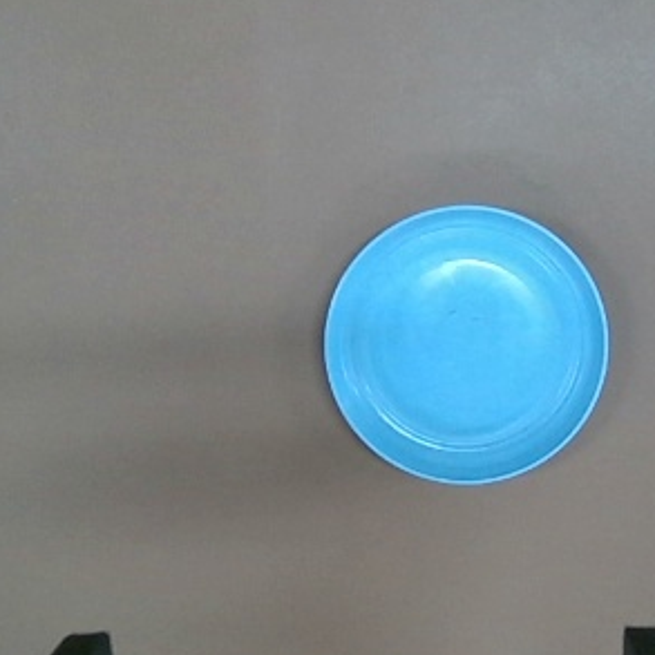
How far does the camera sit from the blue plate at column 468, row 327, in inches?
24.3 inches.
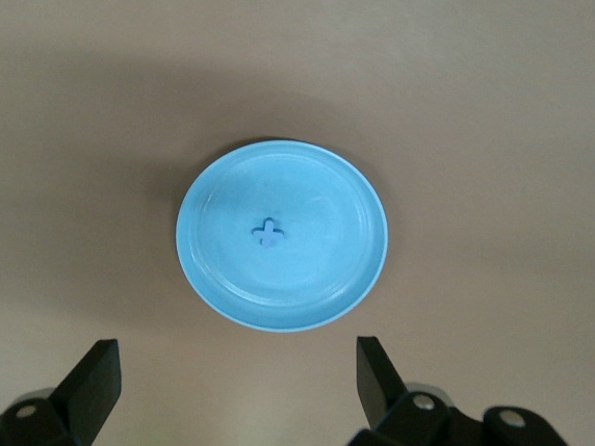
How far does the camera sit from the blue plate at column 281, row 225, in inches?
15.3 inches.
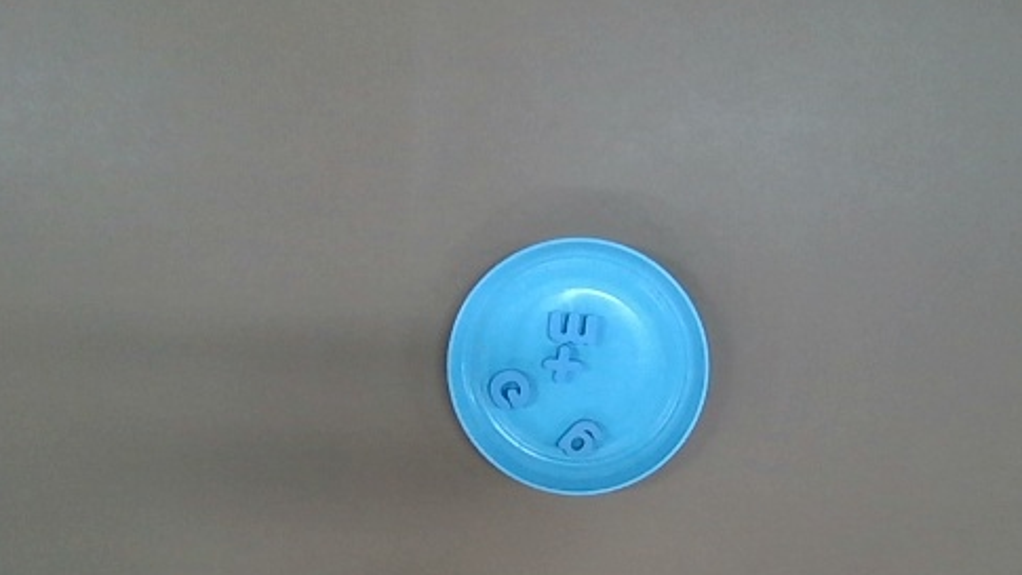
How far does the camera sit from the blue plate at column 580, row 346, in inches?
24.8 inches.
